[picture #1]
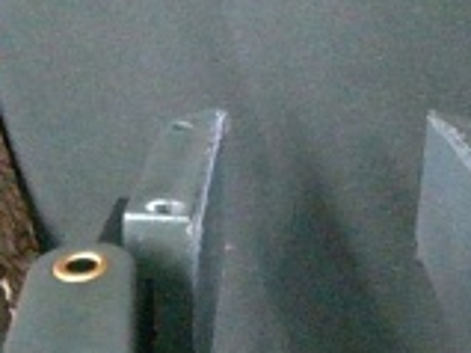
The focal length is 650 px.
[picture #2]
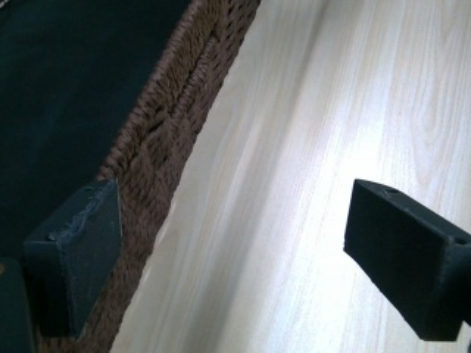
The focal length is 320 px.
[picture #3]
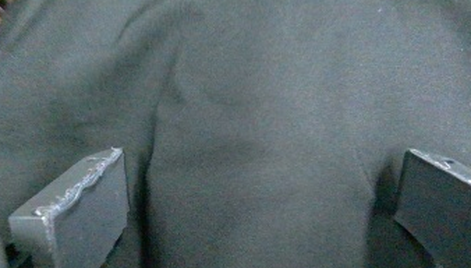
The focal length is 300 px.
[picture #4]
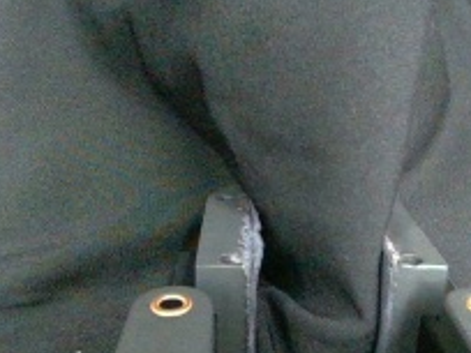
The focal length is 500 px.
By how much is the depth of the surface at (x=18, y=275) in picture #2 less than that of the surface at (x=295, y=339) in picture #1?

0.079 m

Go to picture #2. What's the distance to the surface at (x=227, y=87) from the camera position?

about 0.289 m

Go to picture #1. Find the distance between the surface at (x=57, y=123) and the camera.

about 0.155 m

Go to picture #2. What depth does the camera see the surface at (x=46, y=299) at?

about 0.063 m

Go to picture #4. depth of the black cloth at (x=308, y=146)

about 0.084 m

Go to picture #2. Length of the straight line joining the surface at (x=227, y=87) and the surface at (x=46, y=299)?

about 0.251 m

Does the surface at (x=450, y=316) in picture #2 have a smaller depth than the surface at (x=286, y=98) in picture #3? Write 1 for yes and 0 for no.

1

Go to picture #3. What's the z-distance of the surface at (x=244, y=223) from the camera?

about 0.087 m

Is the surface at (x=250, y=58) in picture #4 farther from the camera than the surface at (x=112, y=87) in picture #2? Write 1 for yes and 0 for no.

0

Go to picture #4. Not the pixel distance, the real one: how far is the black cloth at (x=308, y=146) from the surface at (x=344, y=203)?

about 0.011 m

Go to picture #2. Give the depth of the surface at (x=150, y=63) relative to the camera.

about 0.254 m

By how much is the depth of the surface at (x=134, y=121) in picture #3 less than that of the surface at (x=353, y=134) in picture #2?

0.175 m

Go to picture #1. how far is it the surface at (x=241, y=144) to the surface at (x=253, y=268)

about 0.026 m

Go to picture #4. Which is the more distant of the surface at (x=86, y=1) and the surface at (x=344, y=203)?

the surface at (x=86, y=1)

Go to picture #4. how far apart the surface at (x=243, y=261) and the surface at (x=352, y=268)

about 0.018 m

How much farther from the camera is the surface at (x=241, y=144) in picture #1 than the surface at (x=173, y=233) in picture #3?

0.050 m

